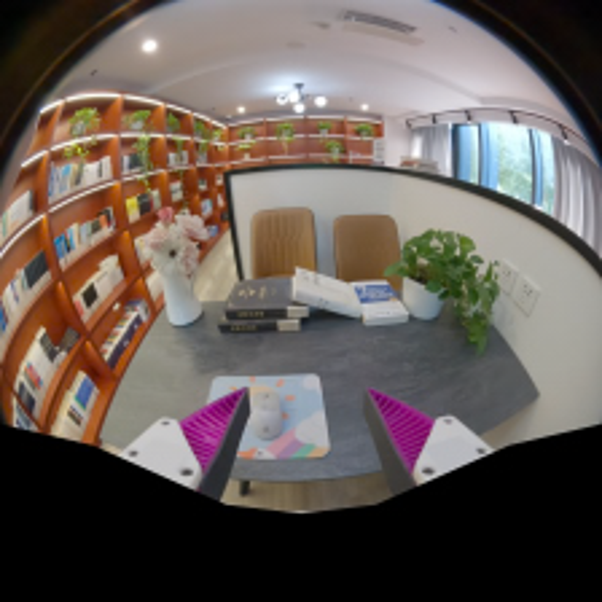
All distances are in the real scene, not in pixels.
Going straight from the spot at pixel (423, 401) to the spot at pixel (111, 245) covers 2.29 m.
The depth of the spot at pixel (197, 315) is 0.72 m.
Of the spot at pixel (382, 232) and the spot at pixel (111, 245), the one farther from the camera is the spot at pixel (111, 245).
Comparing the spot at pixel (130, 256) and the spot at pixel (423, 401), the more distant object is the spot at pixel (130, 256).
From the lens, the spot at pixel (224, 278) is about 2.70 m away.
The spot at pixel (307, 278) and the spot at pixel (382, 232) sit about 0.77 m from each other.
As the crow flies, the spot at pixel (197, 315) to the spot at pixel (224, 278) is 2.09 m.
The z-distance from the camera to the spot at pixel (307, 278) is 0.71 m.
